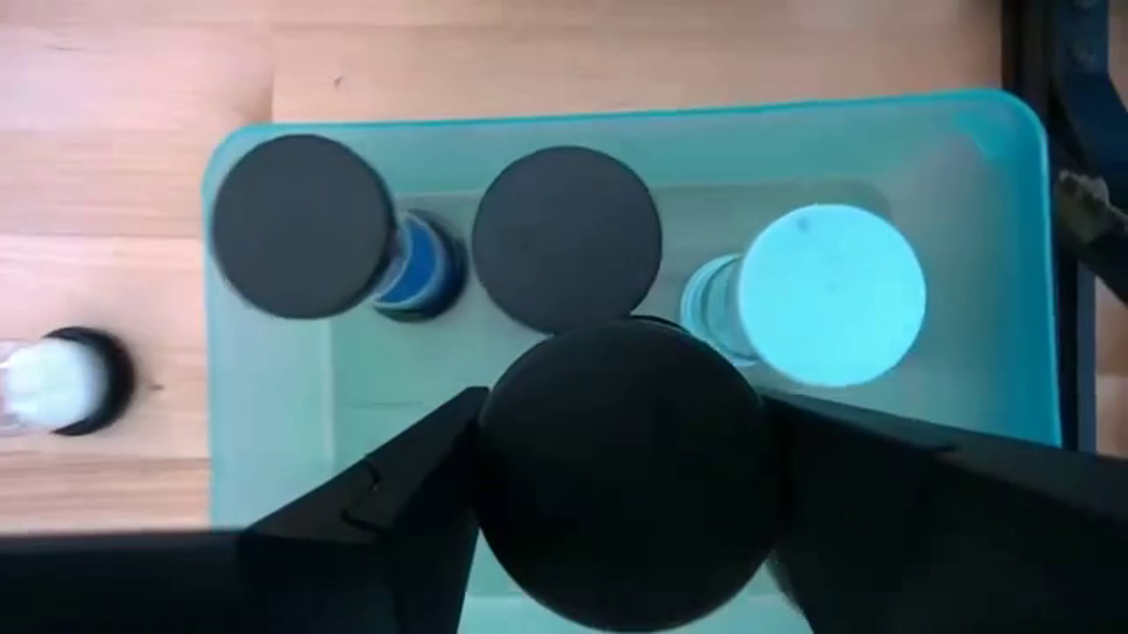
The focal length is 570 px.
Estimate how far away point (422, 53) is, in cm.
24.3
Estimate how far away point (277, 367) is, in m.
0.24
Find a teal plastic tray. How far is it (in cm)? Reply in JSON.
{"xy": [929, 157], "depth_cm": 23.2}
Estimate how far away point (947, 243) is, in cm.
23.2
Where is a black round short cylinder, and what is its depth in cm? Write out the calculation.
Pixel: (628, 485)
Endpoints: (478, 474), (779, 474)
Size in pixels = 779 - 478 = 301 px
Real size: about 4.2 cm
Depth = focal length * real size / size in pixels = 570 * 4.2 / 301 = 8.0 cm
